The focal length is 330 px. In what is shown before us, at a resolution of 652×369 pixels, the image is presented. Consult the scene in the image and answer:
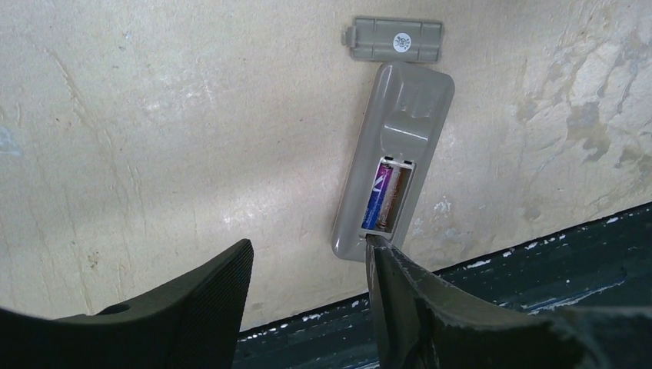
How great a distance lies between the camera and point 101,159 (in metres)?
0.201

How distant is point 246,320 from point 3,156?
0.612ft

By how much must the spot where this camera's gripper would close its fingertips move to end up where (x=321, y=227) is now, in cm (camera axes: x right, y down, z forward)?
(0.1, 0.4, 8.7)

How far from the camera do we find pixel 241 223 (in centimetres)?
22.7

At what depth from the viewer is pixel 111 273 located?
0.227 metres

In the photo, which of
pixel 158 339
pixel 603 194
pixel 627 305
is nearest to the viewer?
pixel 158 339

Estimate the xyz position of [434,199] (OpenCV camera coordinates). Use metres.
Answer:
(0.075, 0.009, 0.240)

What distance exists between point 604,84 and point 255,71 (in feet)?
0.778

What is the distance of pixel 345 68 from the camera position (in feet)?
0.663

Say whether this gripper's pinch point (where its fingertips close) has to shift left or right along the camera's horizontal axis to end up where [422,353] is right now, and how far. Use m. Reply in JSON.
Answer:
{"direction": "right", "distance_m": 0.029}

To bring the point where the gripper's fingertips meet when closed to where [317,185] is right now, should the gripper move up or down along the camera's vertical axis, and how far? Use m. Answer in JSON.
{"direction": "up", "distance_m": 0.025}

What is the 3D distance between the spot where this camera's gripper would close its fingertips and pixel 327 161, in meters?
0.083

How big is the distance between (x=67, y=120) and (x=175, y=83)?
67 mm

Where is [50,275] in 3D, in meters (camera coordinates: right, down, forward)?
(-0.191, 0.060, 0.222)

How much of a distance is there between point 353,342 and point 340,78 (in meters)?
0.205

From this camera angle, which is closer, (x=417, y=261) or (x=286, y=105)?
(x=286, y=105)

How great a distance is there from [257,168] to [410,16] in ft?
0.435

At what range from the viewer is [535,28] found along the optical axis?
20.8cm

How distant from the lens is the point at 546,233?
0.262m

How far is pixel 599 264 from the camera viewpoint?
10.82 inches

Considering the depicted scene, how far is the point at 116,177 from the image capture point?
0.676 ft

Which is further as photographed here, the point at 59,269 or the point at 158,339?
the point at 59,269

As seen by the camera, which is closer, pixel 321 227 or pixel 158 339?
pixel 158 339

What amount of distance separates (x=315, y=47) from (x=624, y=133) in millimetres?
235

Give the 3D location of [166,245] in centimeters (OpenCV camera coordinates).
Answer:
(-11.3, 4.0, 22.5)

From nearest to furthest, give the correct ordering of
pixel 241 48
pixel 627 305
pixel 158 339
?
pixel 158 339 < pixel 241 48 < pixel 627 305

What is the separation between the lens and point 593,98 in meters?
0.229
